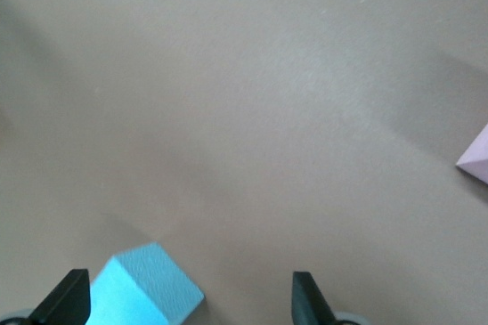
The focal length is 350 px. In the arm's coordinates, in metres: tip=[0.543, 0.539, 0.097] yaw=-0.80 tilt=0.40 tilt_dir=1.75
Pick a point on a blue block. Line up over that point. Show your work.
Blue block: at (142, 294)
Where the gripper would land: (245, 245)
Offset right in the picture: about -0.056 m
Offset up in the picture: about -0.026 m
Picture right, in the arm's axes = (cos(yaw), sin(yaw)) = (cos(-0.80), sin(-0.80)) = (0.697, -0.717)
Picture up, in the arm's axes = (-sin(yaw), cos(yaw)) = (0.717, 0.697)
Move = offset right * picture right + offset up * picture up = -0.056 * (0.697, -0.717) + (-0.026) * (0.717, 0.697) = (-0.058, 0.022) m
New position = tip + move = (0.543, 0.539) + (-0.058, 0.022) = (0.485, 0.561) m
Length of the move = sqrt((-0.058)^2 + 0.022^2) = 0.062 m
Lined up before the move (within 0.02 m)? 0.062 >= 0.02, so no
